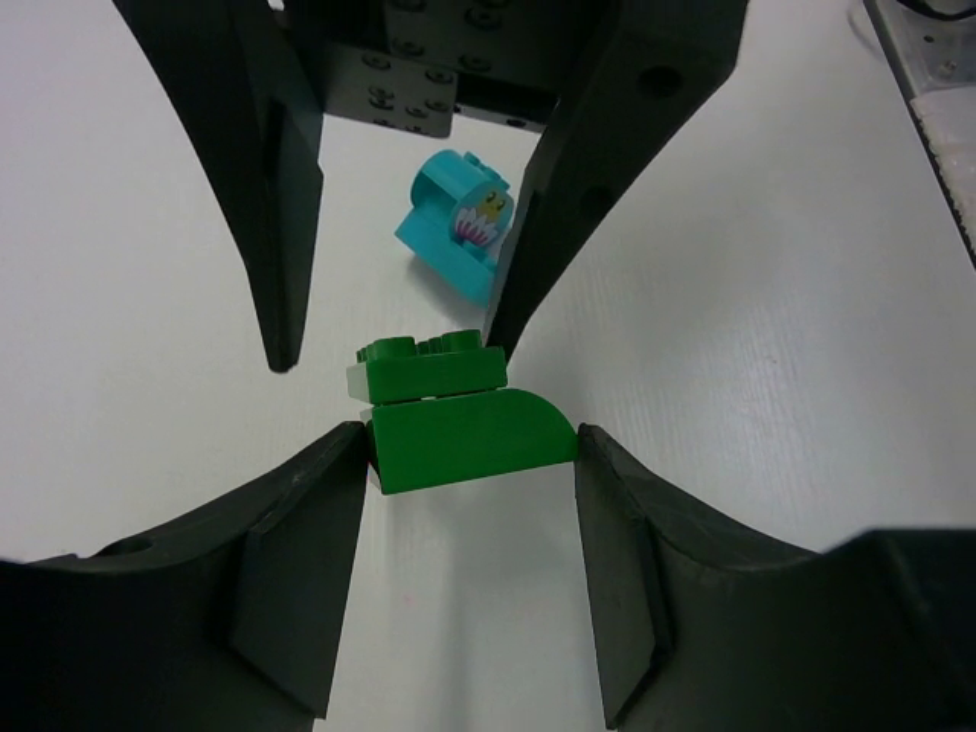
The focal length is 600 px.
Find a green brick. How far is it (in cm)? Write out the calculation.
Location: (507, 430)
Edge pixels: (376, 451), (565, 418)
Apparent size = √((565 − 376)² + (451 − 418)²) = 192 px
True size ≈ 4.5 cm
Distance = focal length × true size / apparent size = 600 × 4.5 / 192 = 14.1 cm
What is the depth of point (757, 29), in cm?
41.1
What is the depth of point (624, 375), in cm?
32.5
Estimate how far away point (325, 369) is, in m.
0.335
